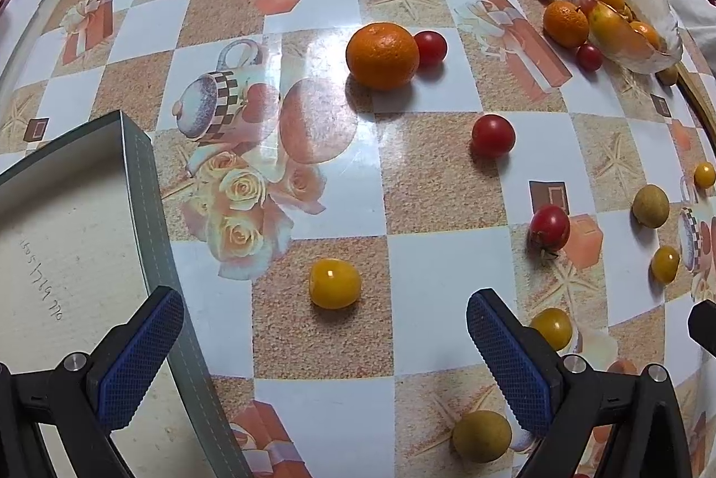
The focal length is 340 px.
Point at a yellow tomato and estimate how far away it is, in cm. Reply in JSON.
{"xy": [335, 282], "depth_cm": 13.6}
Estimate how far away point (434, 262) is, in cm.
15.1
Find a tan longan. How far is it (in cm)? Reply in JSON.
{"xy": [481, 437], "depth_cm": 10.6}
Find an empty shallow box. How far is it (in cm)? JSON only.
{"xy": [42, 251], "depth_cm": 15.5}
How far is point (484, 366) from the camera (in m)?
0.13
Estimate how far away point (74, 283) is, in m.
0.15
